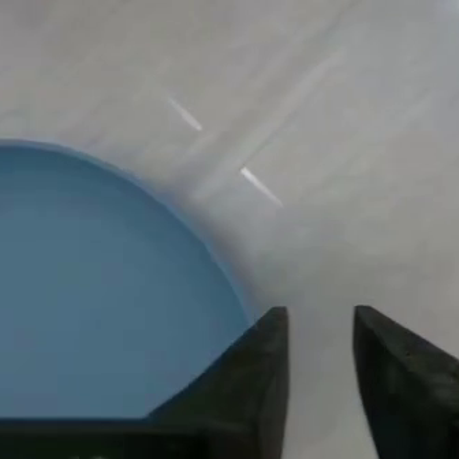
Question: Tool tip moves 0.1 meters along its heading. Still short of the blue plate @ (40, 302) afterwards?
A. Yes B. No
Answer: B. No

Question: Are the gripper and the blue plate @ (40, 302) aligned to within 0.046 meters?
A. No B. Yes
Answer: A. No

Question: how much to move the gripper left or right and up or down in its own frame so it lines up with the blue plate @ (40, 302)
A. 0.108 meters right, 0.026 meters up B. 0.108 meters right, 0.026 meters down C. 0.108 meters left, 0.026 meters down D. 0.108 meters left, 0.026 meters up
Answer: C. 0.108 meters left, 0.026 meters down

